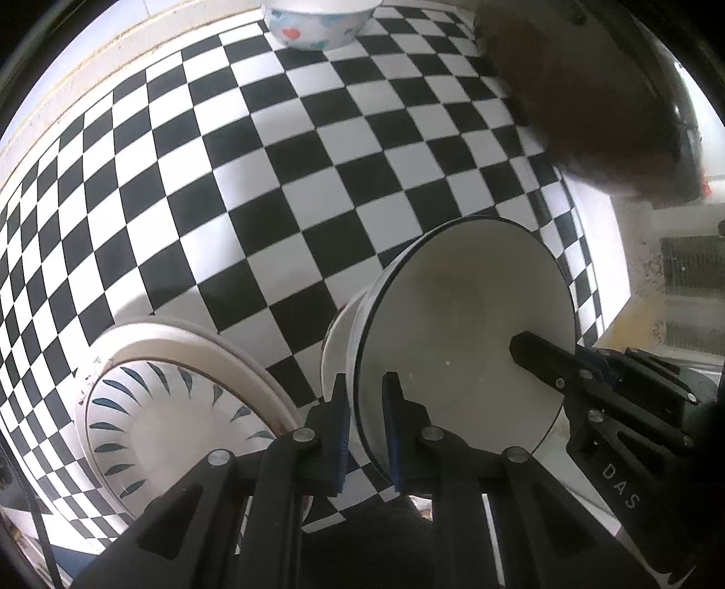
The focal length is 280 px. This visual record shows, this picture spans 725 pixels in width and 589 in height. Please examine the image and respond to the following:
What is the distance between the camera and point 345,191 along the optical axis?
0.19 metres

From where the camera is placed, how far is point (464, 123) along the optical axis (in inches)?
8.22

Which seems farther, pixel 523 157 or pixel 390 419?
pixel 523 157

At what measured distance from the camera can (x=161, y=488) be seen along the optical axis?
15.8 centimetres

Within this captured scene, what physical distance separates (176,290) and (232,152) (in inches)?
4.39

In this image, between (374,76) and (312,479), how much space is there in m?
0.28

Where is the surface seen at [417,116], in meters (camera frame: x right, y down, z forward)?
(0.046, -0.168, 0.198)

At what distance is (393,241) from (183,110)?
21.9 centimetres

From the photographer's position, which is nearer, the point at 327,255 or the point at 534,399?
the point at 534,399

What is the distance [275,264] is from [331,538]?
258 millimetres

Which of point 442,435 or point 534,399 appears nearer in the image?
point 442,435

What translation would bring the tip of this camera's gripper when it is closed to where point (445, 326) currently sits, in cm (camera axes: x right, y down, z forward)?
(4.1, -2.5, 0.4)

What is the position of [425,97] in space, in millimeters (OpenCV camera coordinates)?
(57, -195, 199)

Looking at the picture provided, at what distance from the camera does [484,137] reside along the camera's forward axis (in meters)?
0.21

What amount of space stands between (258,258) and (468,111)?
0.24 metres

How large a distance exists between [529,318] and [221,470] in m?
0.14

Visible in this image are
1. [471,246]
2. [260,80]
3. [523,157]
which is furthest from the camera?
[523,157]

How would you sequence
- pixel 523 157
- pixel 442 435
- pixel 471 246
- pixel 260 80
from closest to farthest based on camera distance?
pixel 442 435 < pixel 471 246 < pixel 260 80 < pixel 523 157

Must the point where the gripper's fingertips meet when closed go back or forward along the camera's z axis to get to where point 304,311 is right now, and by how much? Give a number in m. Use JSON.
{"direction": "forward", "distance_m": 0.059}

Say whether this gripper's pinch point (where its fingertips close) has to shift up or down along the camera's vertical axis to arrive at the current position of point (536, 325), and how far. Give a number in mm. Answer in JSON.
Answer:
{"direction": "up", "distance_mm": 26}

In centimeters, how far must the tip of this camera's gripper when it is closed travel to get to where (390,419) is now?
4.6

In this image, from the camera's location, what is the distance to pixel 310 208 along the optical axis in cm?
18.5

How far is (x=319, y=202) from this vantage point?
0.19 m

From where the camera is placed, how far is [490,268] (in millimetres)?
121

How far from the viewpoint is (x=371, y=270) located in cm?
19.8

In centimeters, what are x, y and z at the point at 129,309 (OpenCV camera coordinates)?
(-18.4, 0.2, 15.9)

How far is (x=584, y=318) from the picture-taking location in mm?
259
